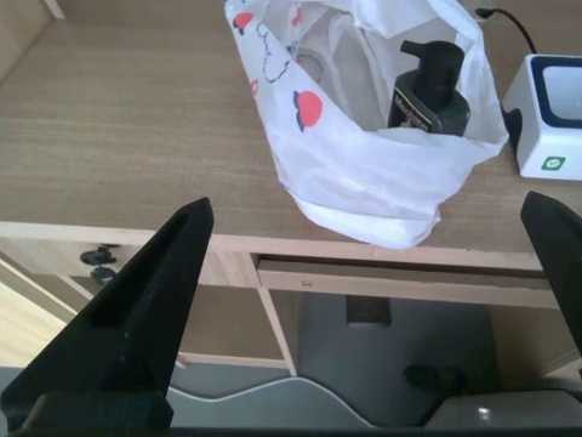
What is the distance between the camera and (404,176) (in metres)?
0.274

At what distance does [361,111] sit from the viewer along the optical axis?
0.425 metres

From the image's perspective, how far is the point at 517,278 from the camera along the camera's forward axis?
0.414 m

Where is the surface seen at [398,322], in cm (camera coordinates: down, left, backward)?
(26.8, -27.9, -99.1)

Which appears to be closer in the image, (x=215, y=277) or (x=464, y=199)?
(x=464, y=199)

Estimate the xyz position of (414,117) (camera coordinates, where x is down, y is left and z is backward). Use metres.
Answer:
(-0.080, -0.098, -0.304)

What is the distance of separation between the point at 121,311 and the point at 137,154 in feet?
1.170

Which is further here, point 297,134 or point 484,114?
point 484,114

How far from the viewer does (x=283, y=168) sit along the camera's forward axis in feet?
1.067

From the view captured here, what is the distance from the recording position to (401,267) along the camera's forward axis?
419 millimetres

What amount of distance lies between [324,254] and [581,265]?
27.3 centimetres

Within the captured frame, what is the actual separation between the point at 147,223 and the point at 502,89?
1.378 feet

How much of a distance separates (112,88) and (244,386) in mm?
722

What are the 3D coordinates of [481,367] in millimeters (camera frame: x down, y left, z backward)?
(361, -465, -908)

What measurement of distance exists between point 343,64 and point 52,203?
33.7 centimetres

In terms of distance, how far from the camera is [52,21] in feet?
1.848

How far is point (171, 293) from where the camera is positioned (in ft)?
0.325

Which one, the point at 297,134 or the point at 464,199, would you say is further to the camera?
the point at 464,199

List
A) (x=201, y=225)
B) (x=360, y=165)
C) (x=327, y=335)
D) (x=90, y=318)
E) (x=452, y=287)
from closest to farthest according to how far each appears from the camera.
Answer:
(x=90, y=318) < (x=201, y=225) < (x=360, y=165) < (x=452, y=287) < (x=327, y=335)

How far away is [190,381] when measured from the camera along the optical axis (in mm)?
957

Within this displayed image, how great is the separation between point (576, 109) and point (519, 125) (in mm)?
49

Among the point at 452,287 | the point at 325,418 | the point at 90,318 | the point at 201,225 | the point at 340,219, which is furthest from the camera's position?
the point at 325,418

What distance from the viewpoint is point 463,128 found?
0.293 meters
